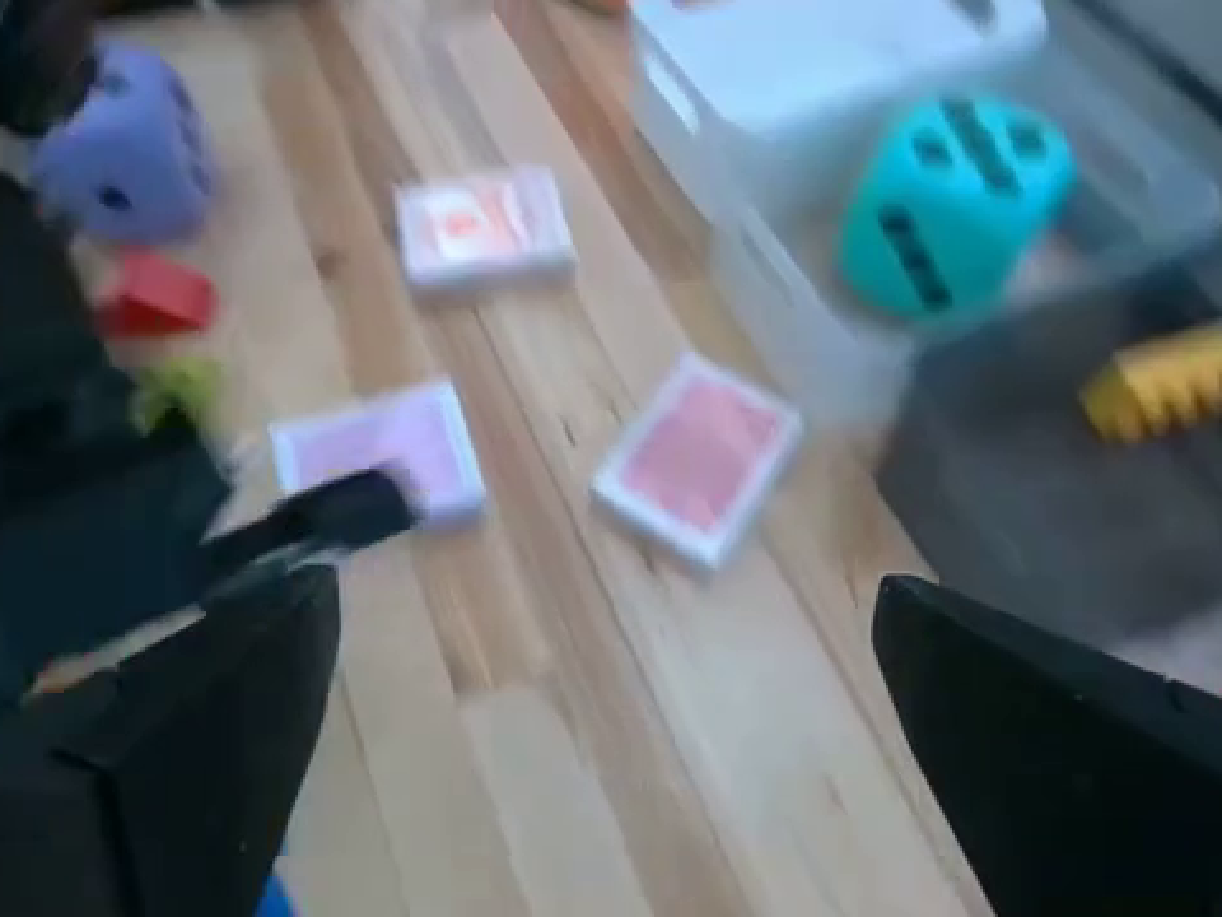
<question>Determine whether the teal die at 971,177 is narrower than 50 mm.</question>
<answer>no</answer>
